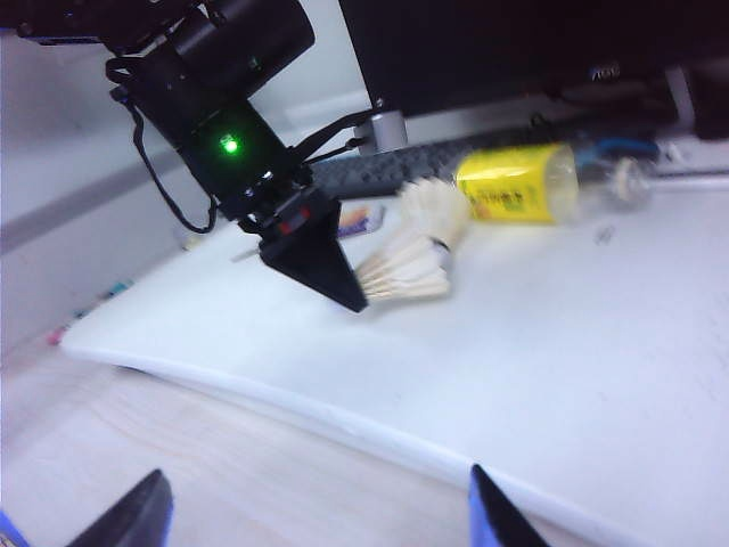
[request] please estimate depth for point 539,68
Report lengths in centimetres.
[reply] Approximately 48.0cm
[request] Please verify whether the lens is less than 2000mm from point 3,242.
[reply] Yes
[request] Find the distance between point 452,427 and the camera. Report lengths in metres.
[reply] Approximately 0.271m
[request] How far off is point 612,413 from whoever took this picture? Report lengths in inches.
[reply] Approximately 9.7in
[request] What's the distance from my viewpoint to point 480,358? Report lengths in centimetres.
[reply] Approximately 31.3cm
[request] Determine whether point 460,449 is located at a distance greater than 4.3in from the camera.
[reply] Yes
